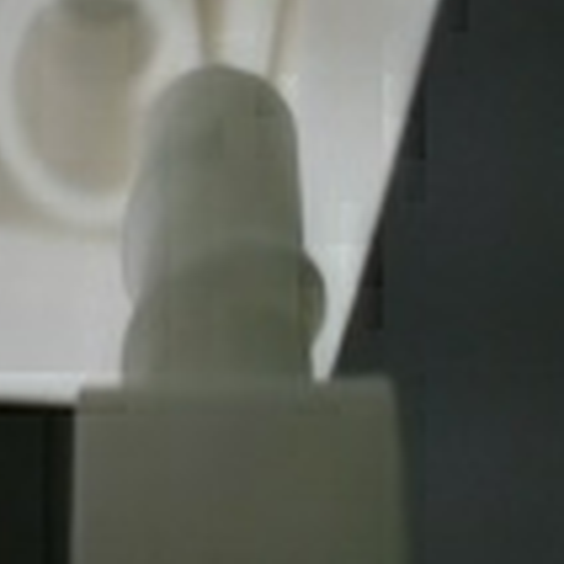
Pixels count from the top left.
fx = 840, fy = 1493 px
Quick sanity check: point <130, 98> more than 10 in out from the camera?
No.
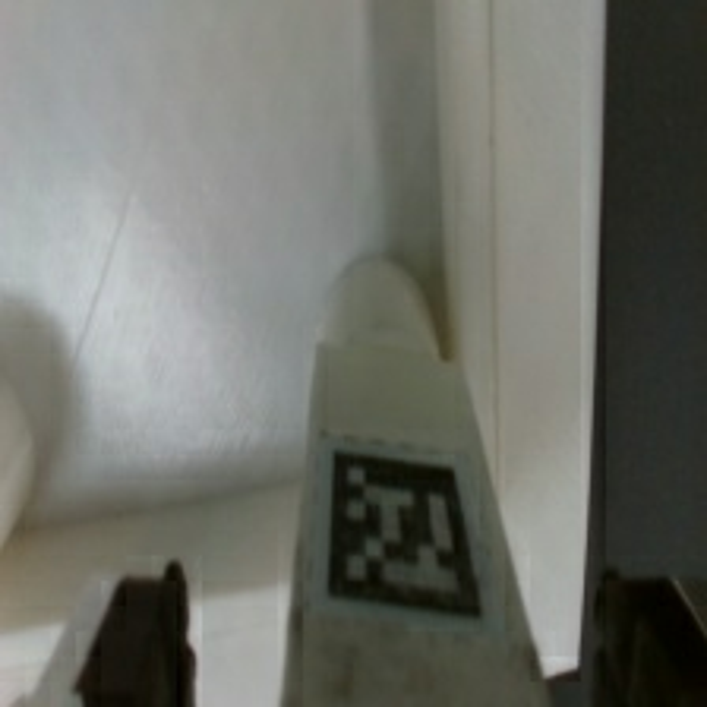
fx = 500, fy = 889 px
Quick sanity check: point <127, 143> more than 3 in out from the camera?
Yes.
